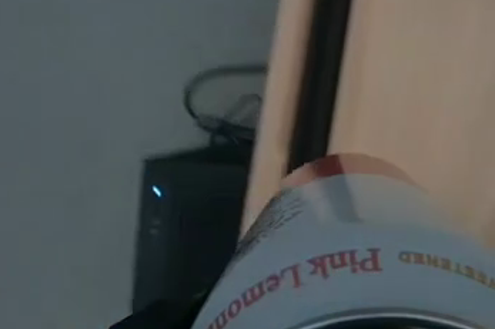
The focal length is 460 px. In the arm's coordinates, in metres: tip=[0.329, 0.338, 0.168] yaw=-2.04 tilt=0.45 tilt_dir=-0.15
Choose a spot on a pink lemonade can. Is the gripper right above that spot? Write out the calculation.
Pink lemonade can: at (380, 312)
Where the gripper would land: (361, 298)
Gap right in the picture: about 0.005 m
Gap up in the picture: about 0.004 m
Picture right, in the arm's axes = (cos(yaw), sin(yaw)) = (cos(-2.04), sin(-2.04)) = (-0.452, -0.892)
Picture up, in the arm's axes = (-sin(yaw), cos(yaw)) = (0.892, -0.452)
Move = gap right * picture right + gap up * picture up = 0.005 * (-0.452, -0.892) + 0.004 * (0.892, -0.452) = (0.001, -0.006) m
Goal = tip + move = (0.329, 0.338) + (0.001, -0.006) = (0.330, 0.332) m
Distance to move = sqrt(0.001^2 + (-0.006)^2) = 0.006 m
Lined up (within 0.02 m)? 0.006 < 0.02, so yes
